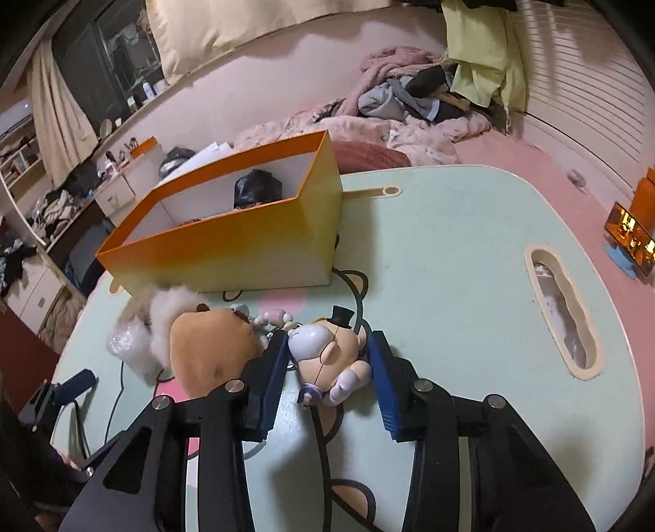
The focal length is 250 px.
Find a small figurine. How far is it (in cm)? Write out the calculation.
Position in the image: (326, 348)
Endpoints: (295, 362), (359, 351)
Apparent size = √((359 - 295)² + (362 - 351)²) = 65 px
Real size ≈ 2.8 cm
Distance = focal length · real size / apparent size = 250 · 2.8 / 65 = 10.8 cm
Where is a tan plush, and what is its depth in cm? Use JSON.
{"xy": [212, 344], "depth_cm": 10.5}
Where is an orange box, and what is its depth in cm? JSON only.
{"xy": [278, 244], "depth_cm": 13.8}
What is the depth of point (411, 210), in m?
0.199
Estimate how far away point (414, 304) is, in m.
0.139
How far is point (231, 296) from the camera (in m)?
0.177
